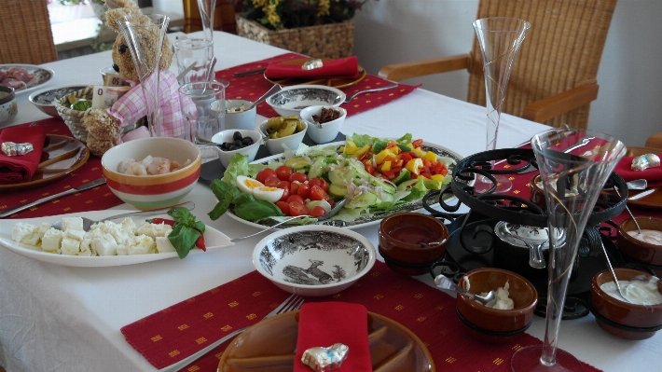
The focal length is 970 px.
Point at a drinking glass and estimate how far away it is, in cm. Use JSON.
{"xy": [497, 76], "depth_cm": 143.0}
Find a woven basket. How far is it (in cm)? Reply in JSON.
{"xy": [304, 38], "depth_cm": 300.4}
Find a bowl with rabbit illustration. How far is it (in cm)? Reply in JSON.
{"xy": [313, 259], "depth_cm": 126.5}
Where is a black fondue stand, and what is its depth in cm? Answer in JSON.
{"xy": [526, 213], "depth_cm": 113.6}
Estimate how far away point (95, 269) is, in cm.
126.3
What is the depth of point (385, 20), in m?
3.287
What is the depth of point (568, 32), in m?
2.207
